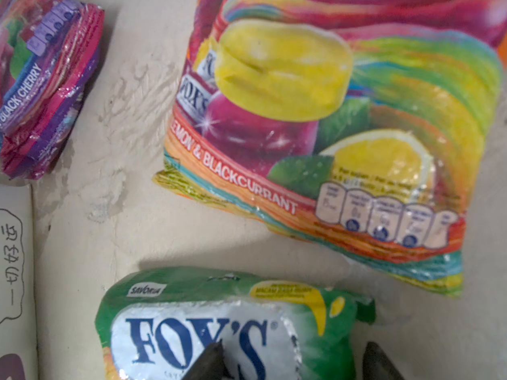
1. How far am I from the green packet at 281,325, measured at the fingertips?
My estimate: 1.8 cm.
